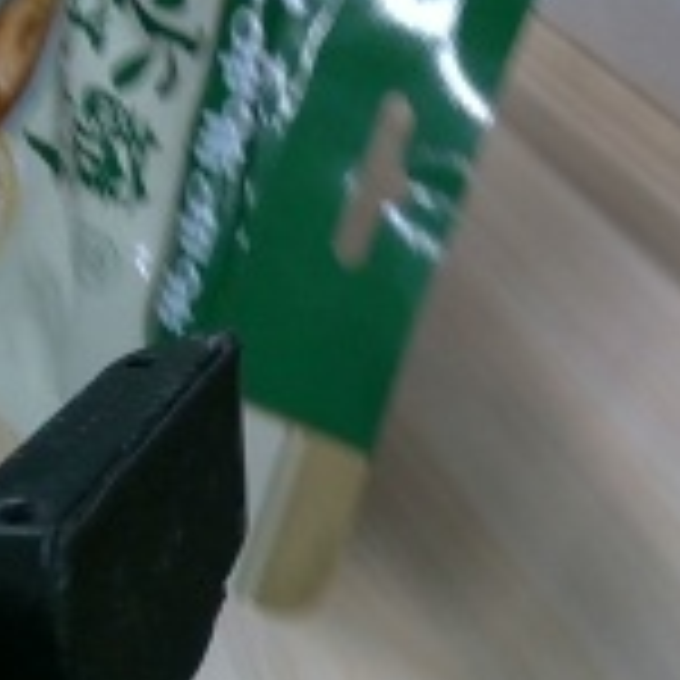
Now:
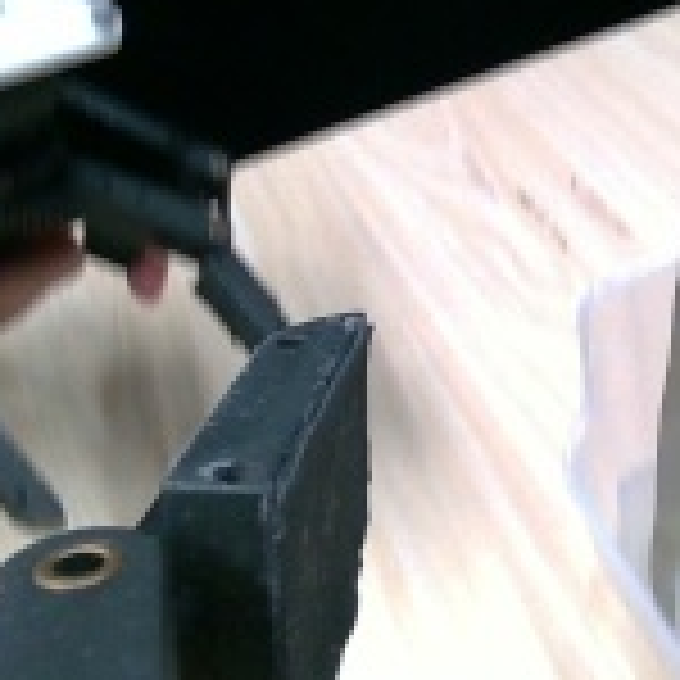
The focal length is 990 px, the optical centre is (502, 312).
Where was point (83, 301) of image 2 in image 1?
out of view
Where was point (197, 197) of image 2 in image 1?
out of view
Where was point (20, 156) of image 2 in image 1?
out of view
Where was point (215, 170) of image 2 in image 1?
out of view
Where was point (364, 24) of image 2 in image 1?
out of view
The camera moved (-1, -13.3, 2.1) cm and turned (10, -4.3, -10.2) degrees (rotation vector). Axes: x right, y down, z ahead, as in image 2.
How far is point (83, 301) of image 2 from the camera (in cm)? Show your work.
Match in image 1: out of view, so can't triangulate
Estimated depth ≈ 44.3 cm
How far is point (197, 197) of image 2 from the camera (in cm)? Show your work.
Match in image 1: out of view, so can't triangulate
Estimated depth ≈ 30.4 cm
